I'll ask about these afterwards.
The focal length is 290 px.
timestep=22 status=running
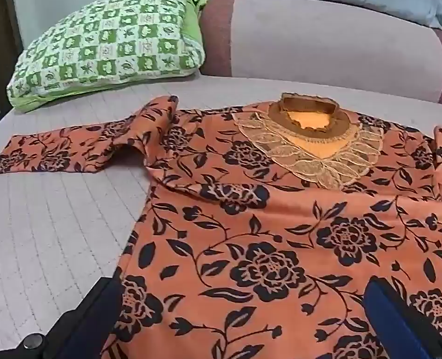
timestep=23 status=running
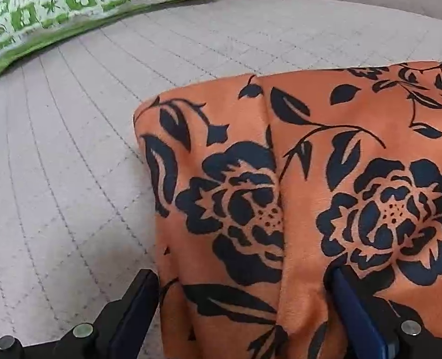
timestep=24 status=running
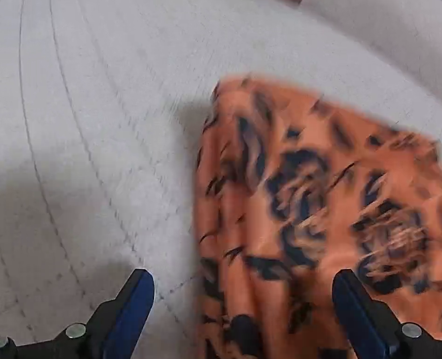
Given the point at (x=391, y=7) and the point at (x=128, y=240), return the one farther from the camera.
the point at (x=391, y=7)
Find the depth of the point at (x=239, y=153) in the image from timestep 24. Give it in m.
0.15 m
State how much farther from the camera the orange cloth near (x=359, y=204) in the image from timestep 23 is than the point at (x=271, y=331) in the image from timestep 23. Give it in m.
0.02 m
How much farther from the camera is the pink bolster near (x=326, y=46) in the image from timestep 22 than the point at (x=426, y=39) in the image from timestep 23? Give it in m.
0.35 m
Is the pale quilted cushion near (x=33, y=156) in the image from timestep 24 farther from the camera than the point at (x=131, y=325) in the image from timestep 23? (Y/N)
Y
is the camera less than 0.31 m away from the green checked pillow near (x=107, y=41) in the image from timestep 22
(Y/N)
N
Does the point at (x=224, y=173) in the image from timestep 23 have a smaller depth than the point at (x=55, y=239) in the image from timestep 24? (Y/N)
Y
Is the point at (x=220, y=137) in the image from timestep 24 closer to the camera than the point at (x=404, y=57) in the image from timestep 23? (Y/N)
Y
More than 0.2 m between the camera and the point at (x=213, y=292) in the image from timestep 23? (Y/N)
N
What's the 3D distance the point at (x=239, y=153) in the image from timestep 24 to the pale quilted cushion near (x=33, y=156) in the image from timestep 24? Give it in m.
0.13 m
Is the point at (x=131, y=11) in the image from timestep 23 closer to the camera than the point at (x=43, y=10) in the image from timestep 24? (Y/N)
N
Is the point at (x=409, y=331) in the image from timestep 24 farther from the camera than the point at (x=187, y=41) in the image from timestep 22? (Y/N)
N
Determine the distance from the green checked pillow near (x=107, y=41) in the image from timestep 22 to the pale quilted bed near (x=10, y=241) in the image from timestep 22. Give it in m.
0.45 m
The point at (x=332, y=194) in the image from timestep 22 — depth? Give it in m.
0.32 m
